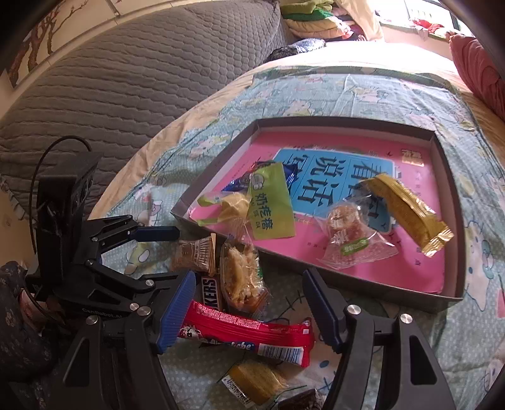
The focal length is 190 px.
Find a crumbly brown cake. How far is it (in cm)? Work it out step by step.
Position in the image: (241, 277)
Opposite edges: (220, 284), (261, 273)
Size in the image = √((261 - 220)² + (284 - 273)²) = 42 px
Real size ≈ 3.1 cm
Depth = focal length · real size / size in the image = 190 · 3.1 / 42 = 14.0 cm
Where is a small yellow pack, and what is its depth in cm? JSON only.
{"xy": [256, 380], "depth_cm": 9.8}
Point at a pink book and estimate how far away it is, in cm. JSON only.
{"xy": [395, 268], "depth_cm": 12.1}
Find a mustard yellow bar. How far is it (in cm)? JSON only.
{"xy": [407, 214], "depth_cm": 11.4}
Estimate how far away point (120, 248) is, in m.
0.27
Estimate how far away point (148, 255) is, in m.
0.23
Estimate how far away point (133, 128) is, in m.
0.51
